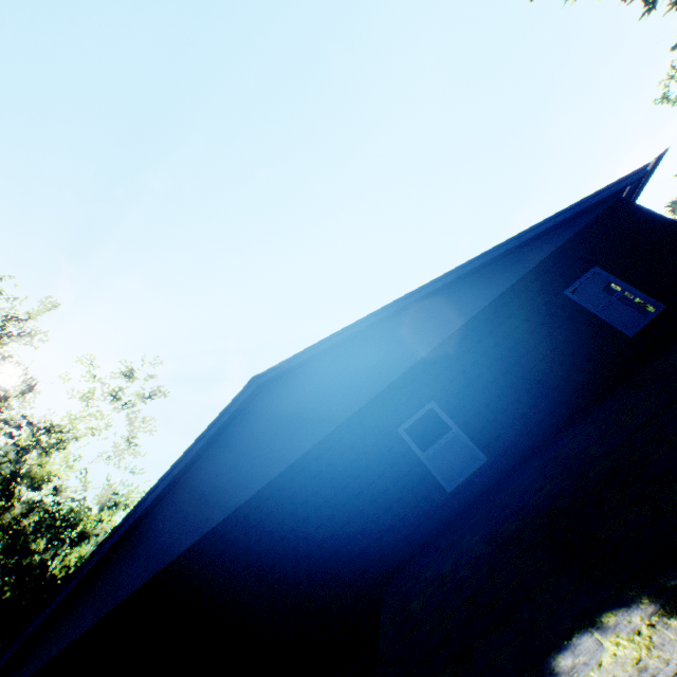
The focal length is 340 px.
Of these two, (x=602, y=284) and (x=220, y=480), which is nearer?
(x=220, y=480)

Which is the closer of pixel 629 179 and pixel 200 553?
pixel 200 553

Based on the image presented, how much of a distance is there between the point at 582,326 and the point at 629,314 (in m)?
4.74

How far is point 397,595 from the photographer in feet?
18.2

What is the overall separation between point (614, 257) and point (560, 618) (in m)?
8.14

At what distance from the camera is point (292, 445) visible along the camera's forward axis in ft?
26.5

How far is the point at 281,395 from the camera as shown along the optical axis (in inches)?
344

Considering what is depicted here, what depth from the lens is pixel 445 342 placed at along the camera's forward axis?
321 inches

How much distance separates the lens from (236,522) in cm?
765

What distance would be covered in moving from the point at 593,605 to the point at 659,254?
8366mm

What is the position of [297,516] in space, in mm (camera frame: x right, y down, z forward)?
(-884, 3869, 7348)

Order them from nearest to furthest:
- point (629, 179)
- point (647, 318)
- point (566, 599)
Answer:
point (566, 599)
point (647, 318)
point (629, 179)

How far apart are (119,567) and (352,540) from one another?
5.69m

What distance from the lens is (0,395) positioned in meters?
12.7

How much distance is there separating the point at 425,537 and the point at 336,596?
205 centimetres

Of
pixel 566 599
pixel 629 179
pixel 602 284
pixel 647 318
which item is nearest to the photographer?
pixel 566 599

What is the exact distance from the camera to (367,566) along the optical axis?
6.60m

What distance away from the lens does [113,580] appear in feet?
25.7

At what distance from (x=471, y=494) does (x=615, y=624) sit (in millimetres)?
4520

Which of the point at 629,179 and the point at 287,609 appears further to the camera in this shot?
the point at 629,179

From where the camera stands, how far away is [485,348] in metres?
7.83

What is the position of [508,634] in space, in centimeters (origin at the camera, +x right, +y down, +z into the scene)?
(149, 260, 297)

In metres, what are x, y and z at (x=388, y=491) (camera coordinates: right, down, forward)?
(1.05, 3.19, 7.07)
